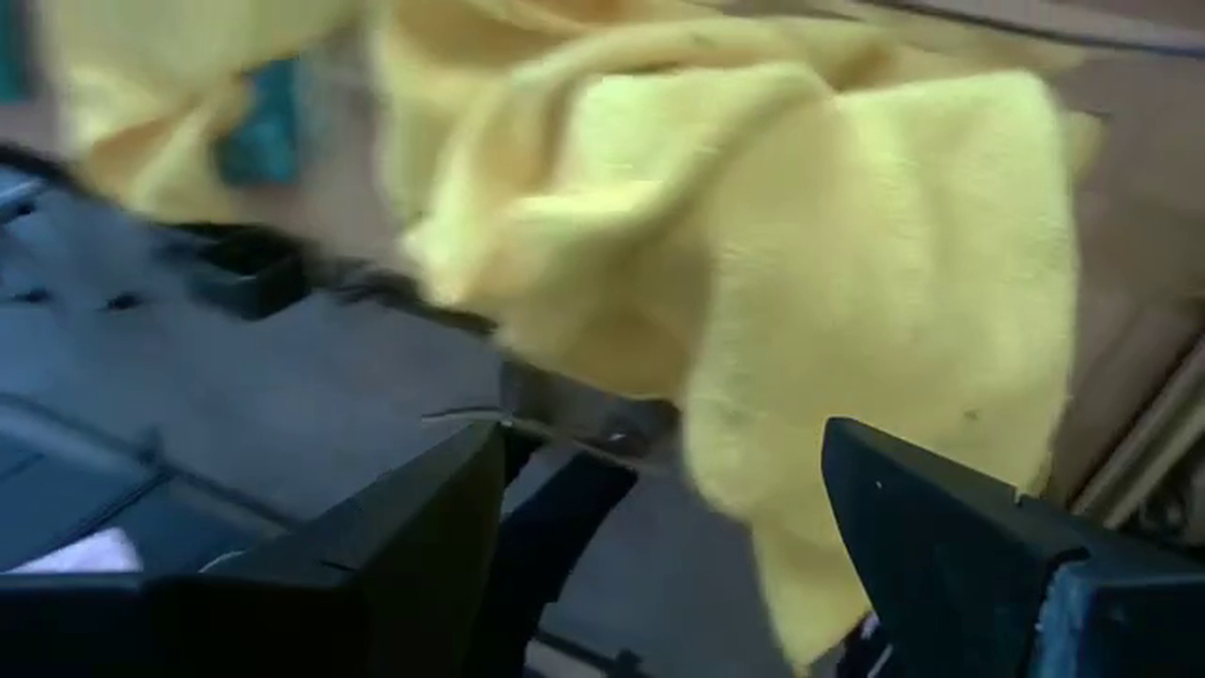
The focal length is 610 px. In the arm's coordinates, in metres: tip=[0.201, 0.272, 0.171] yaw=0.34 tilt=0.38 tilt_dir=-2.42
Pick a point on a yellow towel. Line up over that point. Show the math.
Yellow towel: at (827, 245)
Going straight down, the gripper lands at: (730, 314)
Error right in the picture: about 0.020 m
Error up in the picture: about 0.015 m
Picture right, in the arm's axes = (cos(yaw), sin(yaw)) = (cos(0.34), sin(0.34)) = (0.943, 0.333)
Picture up, in the arm's axes = (-sin(yaw), cos(yaw)) = (-0.333, 0.943)
Move = error right * picture right + error up * picture up = 0.020 * (0.943, 0.333) + 0.015 * (-0.333, 0.943) = (0.014, 0.021) m
Target = tip + move = (0.201, 0.272) + (0.014, 0.021) = (0.215, 0.293) m
Distance to move = sqrt(0.014^2 + 0.021^2) = 0.025 m
Lined up already (within 0.02 m)? 0.025 >= 0.02, so no
